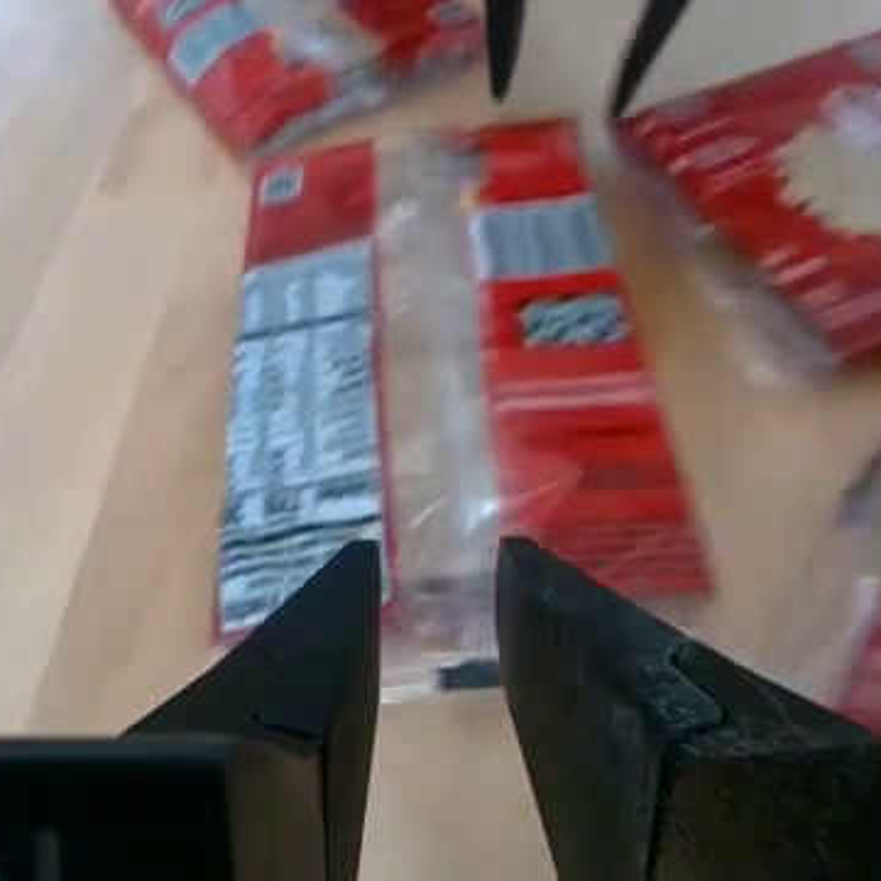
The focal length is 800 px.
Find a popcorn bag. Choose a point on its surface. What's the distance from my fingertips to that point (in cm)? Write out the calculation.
Where the fingertips would meet: pixel (441, 587), depth ≈ 11.0 cm
Popcorn bag: pixel (446, 417), depth ≈ 17.1 cm
Forward = object depth − fingertip depth = 17.1 − 11.0 = 6.1 cm
Right of the fingertips ≈ 0.7 cm
Down from the fingertips ≈ -2.6 cm
Distance = √(forward² + right² + down²) = √(6.1² + 0.7² + (-2.6)²) = 6.7 cm
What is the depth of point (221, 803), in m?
0.04
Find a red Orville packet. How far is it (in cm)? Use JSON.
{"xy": [282, 64], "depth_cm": 27.5}
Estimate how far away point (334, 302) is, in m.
0.20
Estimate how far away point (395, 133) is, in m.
0.27
